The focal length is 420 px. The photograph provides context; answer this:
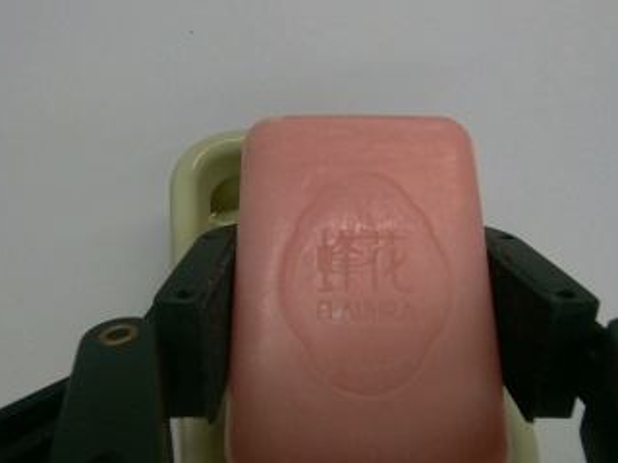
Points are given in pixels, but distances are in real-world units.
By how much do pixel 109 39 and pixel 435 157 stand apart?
0.609 ft

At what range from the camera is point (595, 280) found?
6.04 inches

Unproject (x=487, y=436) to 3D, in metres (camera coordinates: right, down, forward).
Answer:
(0.031, 0.036, 0.072)

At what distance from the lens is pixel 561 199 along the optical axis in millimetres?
168

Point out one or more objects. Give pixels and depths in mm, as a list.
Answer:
- pale green soap dish (205, 178): 136 mm

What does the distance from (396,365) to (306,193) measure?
0.036m

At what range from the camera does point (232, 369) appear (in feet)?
0.253

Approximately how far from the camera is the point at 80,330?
0.464 ft

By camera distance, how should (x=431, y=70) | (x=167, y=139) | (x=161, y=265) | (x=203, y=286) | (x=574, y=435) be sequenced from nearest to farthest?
(x=203, y=286), (x=574, y=435), (x=161, y=265), (x=167, y=139), (x=431, y=70)

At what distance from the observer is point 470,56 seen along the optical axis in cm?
20.1

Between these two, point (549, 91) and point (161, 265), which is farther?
point (549, 91)

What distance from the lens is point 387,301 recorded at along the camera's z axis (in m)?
0.076

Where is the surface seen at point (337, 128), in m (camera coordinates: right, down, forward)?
(0.006, -0.022, 0.088)

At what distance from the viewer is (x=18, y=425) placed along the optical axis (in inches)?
2.39

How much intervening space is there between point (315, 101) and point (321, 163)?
0.112 meters

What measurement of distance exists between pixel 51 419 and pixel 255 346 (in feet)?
0.109

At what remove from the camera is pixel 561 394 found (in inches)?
2.82

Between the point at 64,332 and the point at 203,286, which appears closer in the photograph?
the point at 203,286
